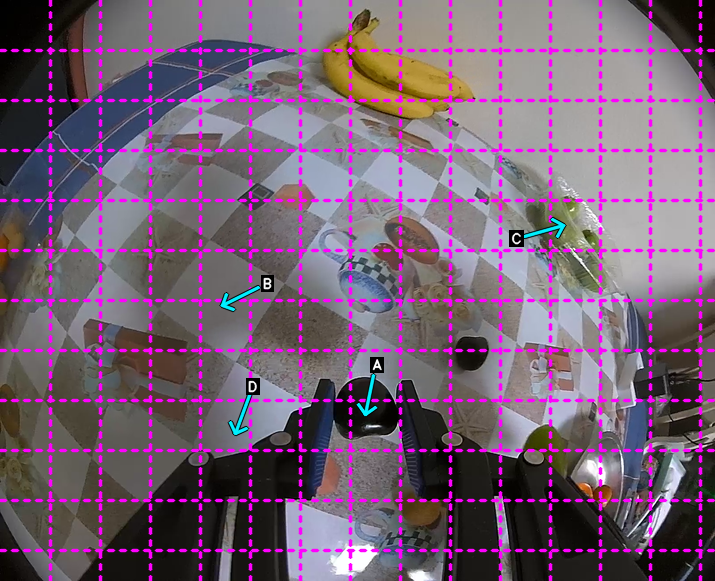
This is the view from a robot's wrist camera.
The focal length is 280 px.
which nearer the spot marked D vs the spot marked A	spot marked A
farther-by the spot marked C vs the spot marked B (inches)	4.3
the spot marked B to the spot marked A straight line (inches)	4.6
